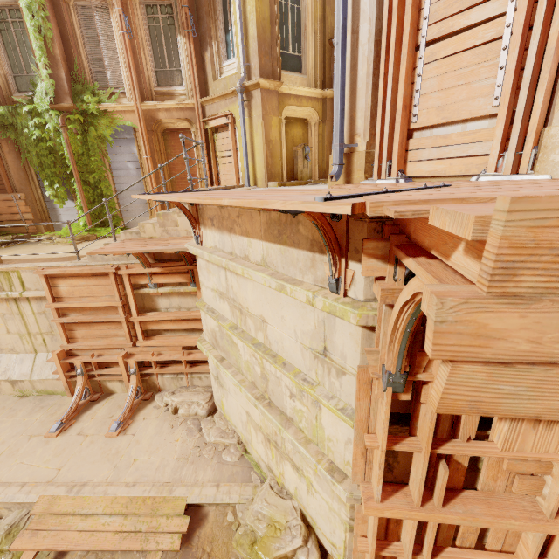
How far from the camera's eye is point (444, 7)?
325 cm

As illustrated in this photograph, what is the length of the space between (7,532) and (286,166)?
11507 millimetres

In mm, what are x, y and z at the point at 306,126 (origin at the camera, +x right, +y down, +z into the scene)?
(1002, -5767, 10516)

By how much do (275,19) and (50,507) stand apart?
1327 centimetres

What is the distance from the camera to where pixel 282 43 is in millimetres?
9461

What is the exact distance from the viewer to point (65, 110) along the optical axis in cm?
1018

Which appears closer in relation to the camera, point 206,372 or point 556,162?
point 556,162

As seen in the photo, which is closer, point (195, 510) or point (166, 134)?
point (195, 510)

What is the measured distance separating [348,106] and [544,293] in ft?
14.7

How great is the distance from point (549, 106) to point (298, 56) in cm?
960

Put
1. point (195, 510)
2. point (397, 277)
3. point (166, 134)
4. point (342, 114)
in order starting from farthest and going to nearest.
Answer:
point (166, 134)
point (195, 510)
point (342, 114)
point (397, 277)

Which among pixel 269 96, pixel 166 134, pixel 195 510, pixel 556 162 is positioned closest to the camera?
pixel 556 162

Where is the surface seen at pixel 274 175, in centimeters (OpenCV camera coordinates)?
(-17, -365, 977)

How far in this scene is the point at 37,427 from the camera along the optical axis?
6.64 meters

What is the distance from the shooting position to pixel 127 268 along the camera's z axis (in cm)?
668

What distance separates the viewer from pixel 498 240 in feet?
2.08

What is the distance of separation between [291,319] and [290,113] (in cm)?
906

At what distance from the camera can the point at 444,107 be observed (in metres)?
3.49

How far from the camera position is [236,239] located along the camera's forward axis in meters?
4.12

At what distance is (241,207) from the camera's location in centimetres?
375

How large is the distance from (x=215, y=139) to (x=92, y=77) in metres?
4.93

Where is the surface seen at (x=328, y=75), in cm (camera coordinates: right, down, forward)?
(178, -738, 1011)

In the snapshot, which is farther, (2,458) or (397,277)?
(2,458)
